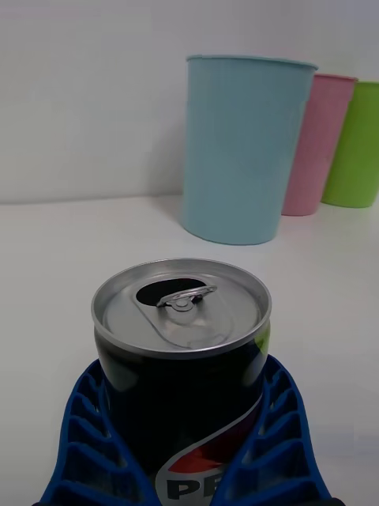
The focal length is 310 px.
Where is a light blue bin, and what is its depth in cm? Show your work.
Position in the image: (242, 132)
Endpoints: (243, 243), (252, 58)
Apparent span = sqrt((252 - 243)^2 + (243 - 58)^2) = 185 px
True span: about 22.0 cm
Depth = focal length * true span / apparent span = 310 * 22.0 / 185 = 36.9 cm
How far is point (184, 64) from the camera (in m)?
0.521
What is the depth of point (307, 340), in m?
0.268
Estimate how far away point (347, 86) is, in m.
0.468
